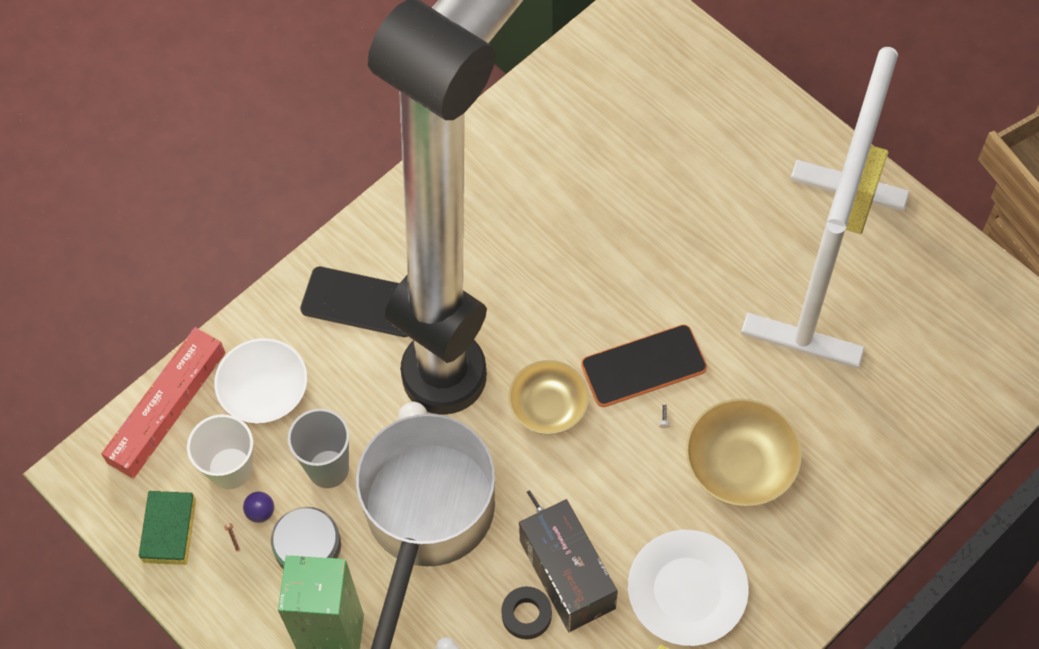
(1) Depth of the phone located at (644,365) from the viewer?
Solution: roughly 235 centimeters
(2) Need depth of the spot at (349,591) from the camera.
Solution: roughly 207 centimeters
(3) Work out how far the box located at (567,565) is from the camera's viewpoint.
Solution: roughly 216 centimeters
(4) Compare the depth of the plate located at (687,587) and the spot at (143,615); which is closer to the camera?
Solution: the plate located at (687,587)
